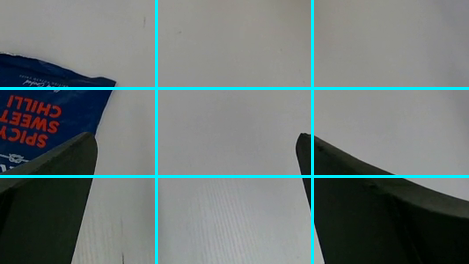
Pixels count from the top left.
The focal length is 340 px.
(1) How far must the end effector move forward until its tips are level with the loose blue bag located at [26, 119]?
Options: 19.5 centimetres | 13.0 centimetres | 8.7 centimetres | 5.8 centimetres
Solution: 13.0 centimetres
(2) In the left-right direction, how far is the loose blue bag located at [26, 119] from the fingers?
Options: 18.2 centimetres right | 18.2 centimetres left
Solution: 18.2 centimetres left
